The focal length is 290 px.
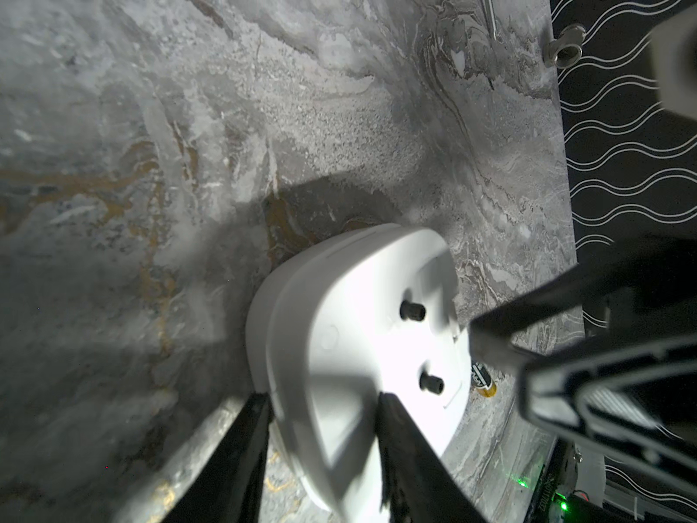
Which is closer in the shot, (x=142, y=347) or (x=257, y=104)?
(x=142, y=347)

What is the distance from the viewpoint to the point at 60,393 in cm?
6.9

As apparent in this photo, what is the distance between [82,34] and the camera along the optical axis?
6.9 cm

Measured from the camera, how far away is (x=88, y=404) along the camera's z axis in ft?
0.24

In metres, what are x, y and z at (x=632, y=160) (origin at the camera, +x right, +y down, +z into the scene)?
(0.399, -0.135, 0.442)

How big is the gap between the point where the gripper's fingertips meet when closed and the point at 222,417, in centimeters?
3.5

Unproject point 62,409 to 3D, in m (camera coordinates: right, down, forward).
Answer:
(-0.072, 0.035, 0.069)

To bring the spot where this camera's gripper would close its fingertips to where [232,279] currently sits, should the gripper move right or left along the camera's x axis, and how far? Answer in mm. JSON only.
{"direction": "left", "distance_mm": 32}

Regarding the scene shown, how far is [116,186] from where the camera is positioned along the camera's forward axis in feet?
0.25

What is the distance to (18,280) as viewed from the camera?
0.06m

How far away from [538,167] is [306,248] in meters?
0.33

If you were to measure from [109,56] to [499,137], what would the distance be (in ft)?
0.90

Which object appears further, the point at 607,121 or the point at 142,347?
the point at 607,121

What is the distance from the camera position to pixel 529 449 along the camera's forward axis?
1.036ft

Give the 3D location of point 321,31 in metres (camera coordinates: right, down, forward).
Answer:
(-0.012, -0.095, 0.124)

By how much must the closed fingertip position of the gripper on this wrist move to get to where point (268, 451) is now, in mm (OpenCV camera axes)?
(-22, 20, 13)

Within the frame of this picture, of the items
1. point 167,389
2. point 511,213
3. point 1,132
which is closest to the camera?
point 1,132

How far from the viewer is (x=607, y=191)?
0.47m

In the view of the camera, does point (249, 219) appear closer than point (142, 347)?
No

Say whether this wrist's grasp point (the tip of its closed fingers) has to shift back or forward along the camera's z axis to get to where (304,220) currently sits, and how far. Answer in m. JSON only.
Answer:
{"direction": "forward", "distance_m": 0.022}

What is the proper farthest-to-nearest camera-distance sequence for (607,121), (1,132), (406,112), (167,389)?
(607,121) → (406,112) → (167,389) → (1,132)

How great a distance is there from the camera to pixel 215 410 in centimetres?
9.6

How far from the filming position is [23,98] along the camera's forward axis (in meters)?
0.06

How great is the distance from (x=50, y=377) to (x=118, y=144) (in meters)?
0.06

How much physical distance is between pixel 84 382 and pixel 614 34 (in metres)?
0.63

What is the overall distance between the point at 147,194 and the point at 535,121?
1.242 feet

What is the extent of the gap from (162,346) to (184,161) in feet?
0.18
